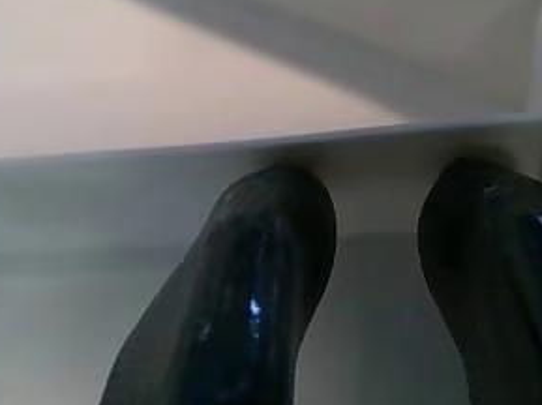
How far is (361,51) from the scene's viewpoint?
129 millimetres

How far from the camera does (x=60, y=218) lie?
117mm

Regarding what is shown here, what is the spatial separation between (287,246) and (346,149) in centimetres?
2.1

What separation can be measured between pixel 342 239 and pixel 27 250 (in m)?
0.051

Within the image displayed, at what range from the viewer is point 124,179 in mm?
107

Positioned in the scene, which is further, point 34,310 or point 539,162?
point 34,310

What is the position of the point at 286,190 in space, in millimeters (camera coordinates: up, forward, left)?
(1, 86, -2)

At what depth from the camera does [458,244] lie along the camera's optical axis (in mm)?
82

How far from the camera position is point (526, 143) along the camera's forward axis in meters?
0.089

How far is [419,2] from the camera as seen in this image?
116 mm

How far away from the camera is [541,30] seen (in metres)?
0.093

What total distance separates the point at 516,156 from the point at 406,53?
0.130ft

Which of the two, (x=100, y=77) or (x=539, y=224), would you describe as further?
(x=100, y=77)

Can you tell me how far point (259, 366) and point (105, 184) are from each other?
0.052m

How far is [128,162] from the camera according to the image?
10.5 centimetres

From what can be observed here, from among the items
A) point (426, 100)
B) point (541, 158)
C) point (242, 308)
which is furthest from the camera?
point (426, 100)

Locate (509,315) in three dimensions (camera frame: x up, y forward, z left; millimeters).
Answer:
(-10, 69, -22)
